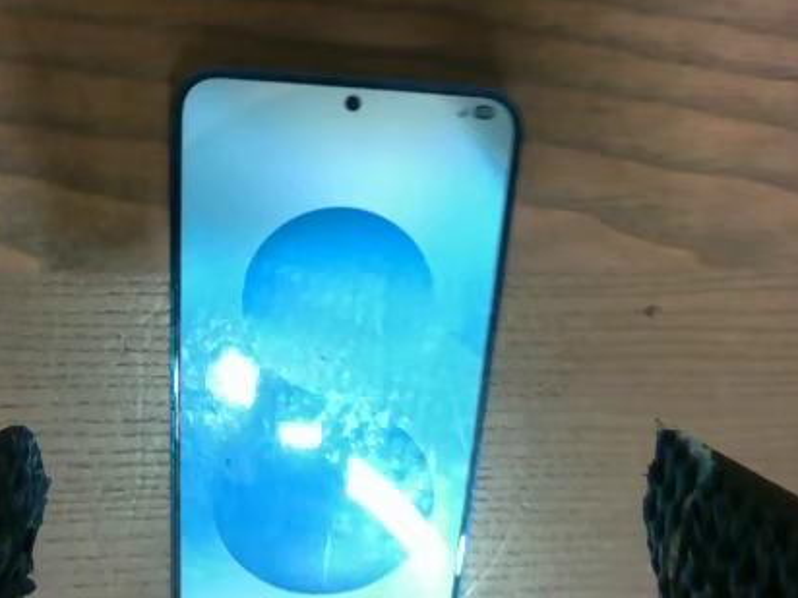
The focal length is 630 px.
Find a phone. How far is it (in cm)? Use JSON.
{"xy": [345, 175], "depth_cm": 13.7}
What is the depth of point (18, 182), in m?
0.14
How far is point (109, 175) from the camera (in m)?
0.14
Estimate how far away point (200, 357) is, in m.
0.15
